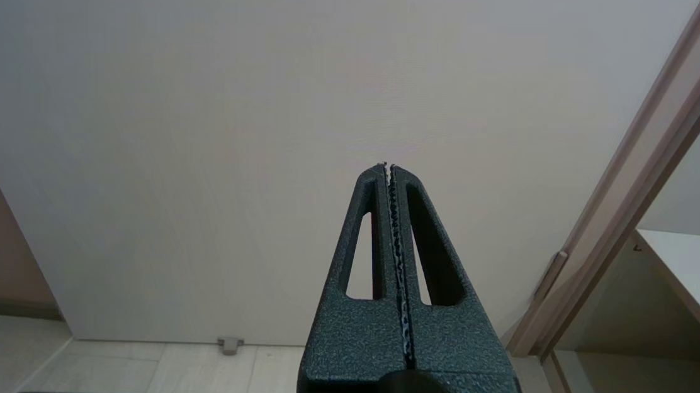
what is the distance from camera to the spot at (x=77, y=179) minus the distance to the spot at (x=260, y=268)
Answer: -13.2 centimeters
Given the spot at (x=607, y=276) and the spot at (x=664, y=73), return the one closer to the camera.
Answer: The spot at (x=664, y=73)
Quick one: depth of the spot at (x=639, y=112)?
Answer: 54.4 centimeters
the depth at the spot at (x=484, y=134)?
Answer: 56.2 centimeters
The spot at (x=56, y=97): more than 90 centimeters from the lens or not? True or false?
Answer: False
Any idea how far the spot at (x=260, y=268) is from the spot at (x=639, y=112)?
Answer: 63.3 centimeters
